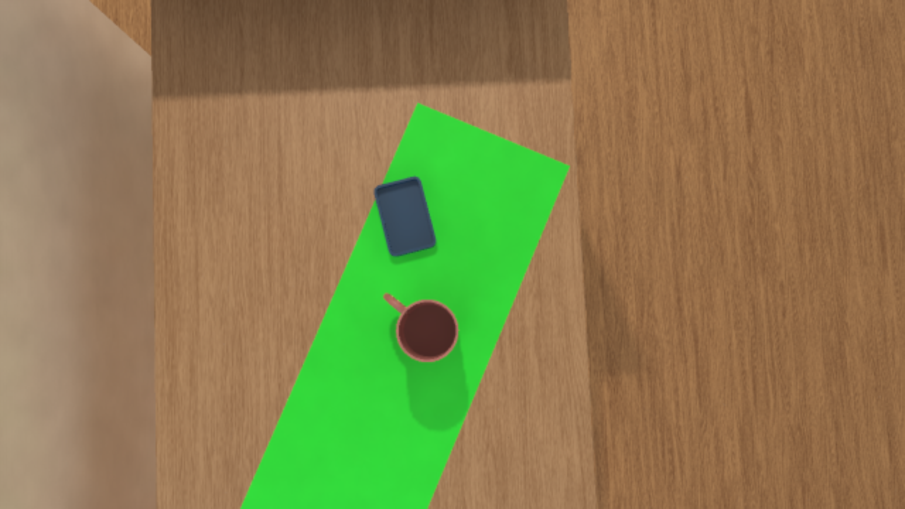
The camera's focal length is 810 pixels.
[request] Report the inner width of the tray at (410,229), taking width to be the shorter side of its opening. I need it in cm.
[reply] 6.0
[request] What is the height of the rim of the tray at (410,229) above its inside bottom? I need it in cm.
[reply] 1.1
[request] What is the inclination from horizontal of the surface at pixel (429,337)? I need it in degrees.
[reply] 0
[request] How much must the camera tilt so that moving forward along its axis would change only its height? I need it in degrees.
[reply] 5
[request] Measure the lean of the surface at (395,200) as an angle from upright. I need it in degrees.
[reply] 90
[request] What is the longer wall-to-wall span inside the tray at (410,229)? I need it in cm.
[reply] 9.5
